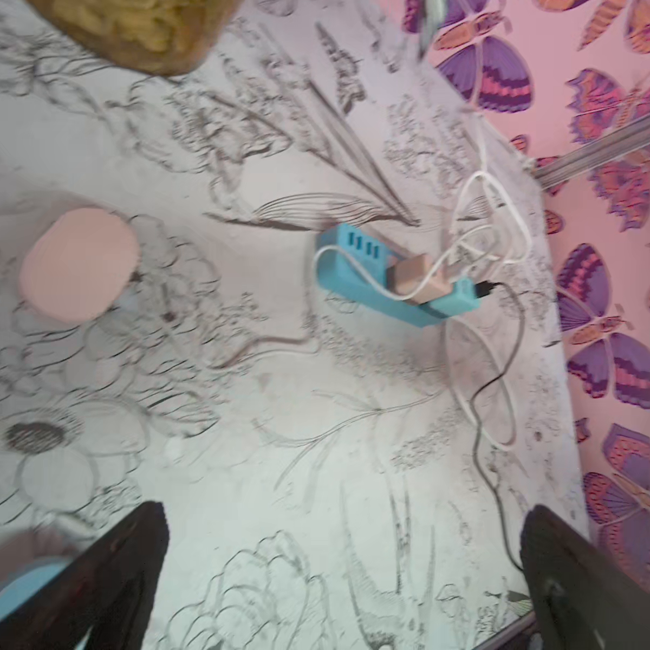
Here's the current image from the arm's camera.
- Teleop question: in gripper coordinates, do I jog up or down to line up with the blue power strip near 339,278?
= down
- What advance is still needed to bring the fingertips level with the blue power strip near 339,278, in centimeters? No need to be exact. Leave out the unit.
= 22
